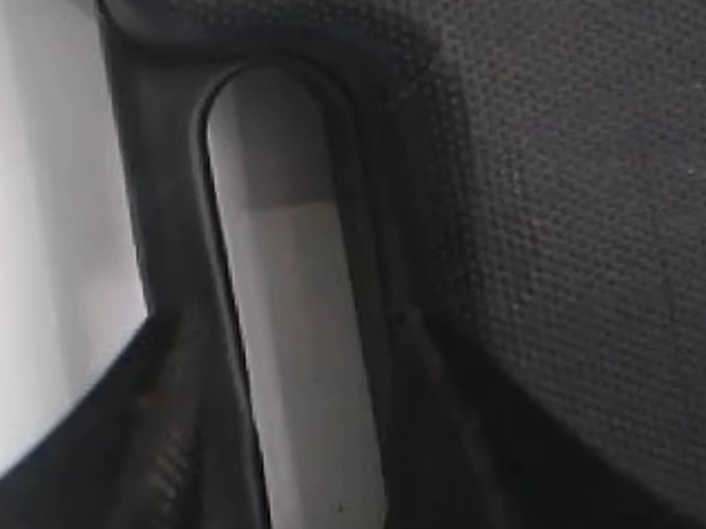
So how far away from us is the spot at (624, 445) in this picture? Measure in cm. about 18.2 cm
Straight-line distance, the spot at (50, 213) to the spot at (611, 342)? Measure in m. about 0.114 m
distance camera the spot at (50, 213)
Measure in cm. about 22.4 cm
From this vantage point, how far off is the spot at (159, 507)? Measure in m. about 0.090 m
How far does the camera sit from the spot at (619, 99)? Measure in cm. about 18.0 cm
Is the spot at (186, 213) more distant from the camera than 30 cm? no
